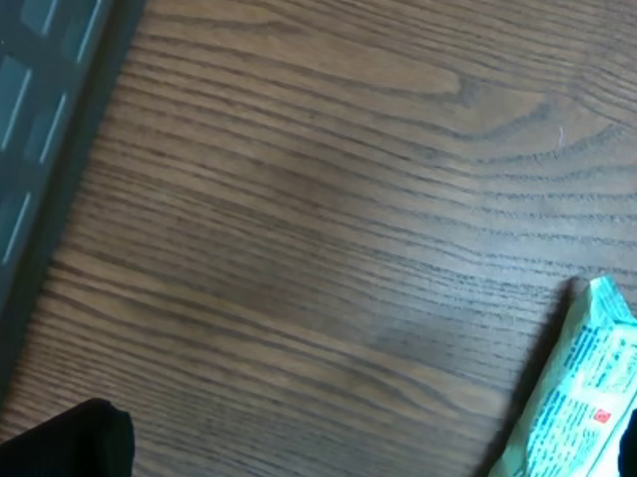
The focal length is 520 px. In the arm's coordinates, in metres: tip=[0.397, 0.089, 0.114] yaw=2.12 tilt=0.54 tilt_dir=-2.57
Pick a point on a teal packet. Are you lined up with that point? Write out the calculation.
Teal packet: at (625, 366)
Going straight down, the gripper lands at: (372, 354)
Error right in the picture ≈ 0.092 m
Error up in the picture ≈ 0.000 m
Picture right, in the arm's axes = (cos(yaw), sin(yaw)) = (cos(2.12), sin(2.12)) = (-0.522, 0.853)
Picture up, in the arm's axes = (-sin(yaw), cos(yaw)) = (-0.853, -0.522)
Move = error right * picture right + error up * picture up = 0.092 * (-0.522, 0.853) + 0.000 * (-0.853, -0.522) = (-0.048, 0.078) m
Goal = tip + move = (0.397, 0.089) + (-0.048, 0.078) = (0.349, 0.167) m
Distance to move = sqrt((-0.048)^2 + 0.078^2) = 0.092 m
Lined up (within 0.02 m)? 0.092 >= 0.02, so no
